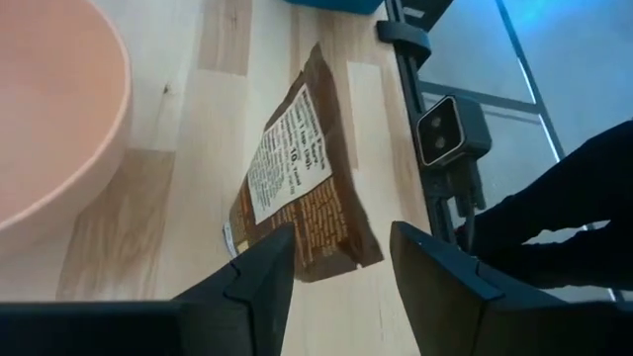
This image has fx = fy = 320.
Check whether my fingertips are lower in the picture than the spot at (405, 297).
No.
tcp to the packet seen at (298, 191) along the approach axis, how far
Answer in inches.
1.0 in in the pointing direction.
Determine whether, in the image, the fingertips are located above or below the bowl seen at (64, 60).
The fingertips appear below the bowl seen at (64, 60) in the image.
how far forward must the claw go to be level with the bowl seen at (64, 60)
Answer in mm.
89 mm or so.
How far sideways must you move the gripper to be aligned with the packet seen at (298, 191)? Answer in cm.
1.8 cm left, more or less.
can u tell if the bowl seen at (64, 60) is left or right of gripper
Confirmed: left.
